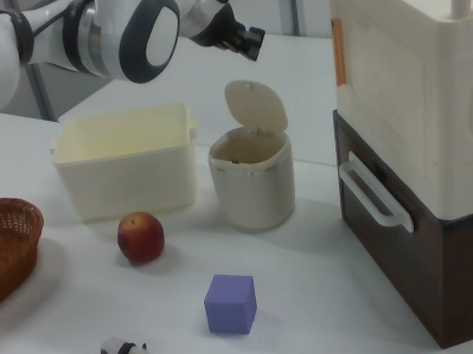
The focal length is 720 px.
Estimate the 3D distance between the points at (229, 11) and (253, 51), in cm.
9.1
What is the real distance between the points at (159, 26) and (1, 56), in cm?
22.3
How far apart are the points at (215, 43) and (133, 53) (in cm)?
19.5
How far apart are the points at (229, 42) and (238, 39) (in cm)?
1.6
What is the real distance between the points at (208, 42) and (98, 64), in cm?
19.1
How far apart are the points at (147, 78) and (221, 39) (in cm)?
16.7
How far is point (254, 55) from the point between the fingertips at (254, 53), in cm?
2.1
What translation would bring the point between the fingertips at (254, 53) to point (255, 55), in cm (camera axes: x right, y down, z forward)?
0.2, 0.6, -2.1
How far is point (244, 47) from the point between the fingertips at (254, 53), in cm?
5.5
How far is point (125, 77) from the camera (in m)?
0.86
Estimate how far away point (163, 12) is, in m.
0.85
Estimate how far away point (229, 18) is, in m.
0.99
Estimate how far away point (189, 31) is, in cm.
95.2
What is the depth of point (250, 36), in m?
1.03
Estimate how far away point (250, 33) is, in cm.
102.7
